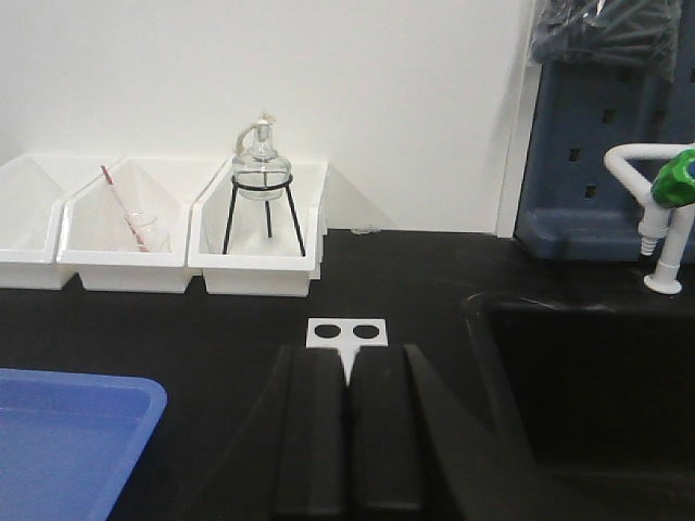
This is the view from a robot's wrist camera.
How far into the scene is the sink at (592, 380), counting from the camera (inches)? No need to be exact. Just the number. 28
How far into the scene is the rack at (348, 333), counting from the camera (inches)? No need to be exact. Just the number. 18
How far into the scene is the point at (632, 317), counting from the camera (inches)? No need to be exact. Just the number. 27
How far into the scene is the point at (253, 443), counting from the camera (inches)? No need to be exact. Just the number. 3
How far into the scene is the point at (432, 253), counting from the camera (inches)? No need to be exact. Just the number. 32
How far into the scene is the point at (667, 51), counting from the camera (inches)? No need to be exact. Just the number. 26
